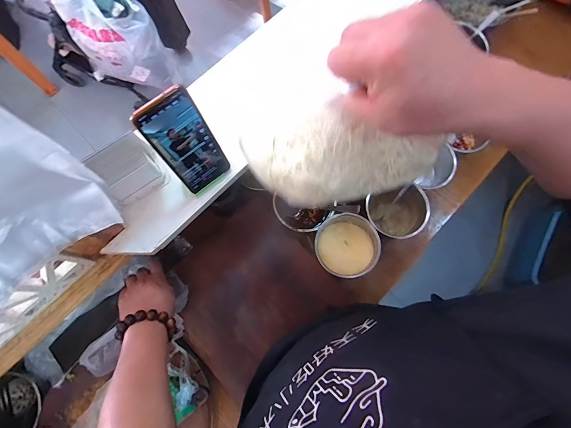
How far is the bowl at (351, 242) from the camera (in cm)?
67.7
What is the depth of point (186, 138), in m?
0.430
